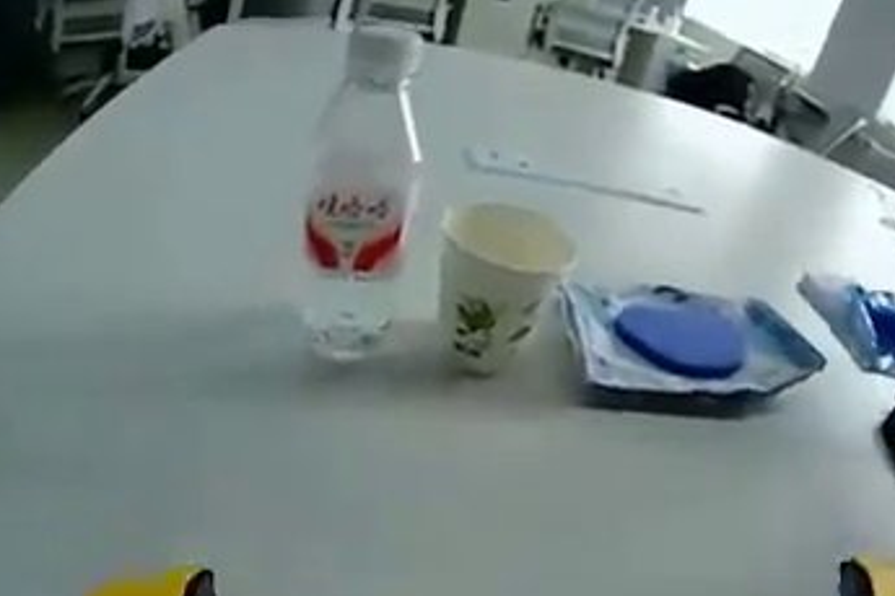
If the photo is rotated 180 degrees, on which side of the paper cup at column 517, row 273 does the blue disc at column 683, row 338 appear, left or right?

left

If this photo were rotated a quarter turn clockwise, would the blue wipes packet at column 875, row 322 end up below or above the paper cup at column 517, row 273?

below

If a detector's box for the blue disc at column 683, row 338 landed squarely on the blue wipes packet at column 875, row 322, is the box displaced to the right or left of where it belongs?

right

